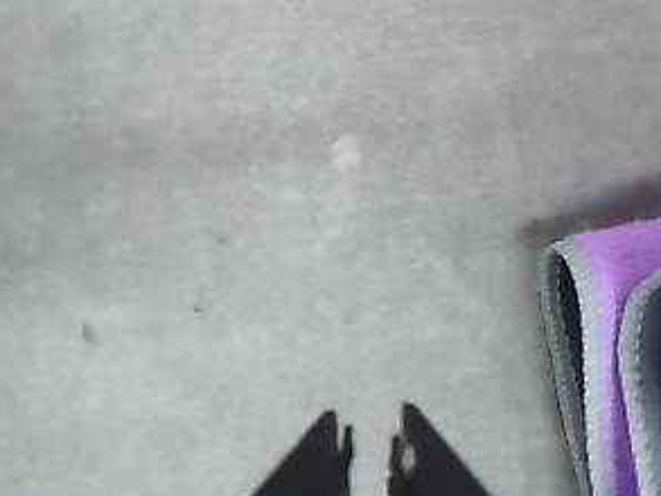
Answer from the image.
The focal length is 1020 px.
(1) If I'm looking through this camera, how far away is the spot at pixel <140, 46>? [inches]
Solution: Approximately 11.3 in.
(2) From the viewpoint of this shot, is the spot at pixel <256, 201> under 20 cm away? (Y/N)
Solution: N
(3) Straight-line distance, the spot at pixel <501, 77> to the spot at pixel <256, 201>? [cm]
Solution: 8.5 cm or so.
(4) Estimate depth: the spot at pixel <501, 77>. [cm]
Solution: Maybe 30.9 cm.
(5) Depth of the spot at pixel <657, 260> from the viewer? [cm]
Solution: The camera is 28.9 cm from the spot at pixel <657, 260>.
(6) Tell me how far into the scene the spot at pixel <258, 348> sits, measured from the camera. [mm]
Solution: It's about 284 mm away.
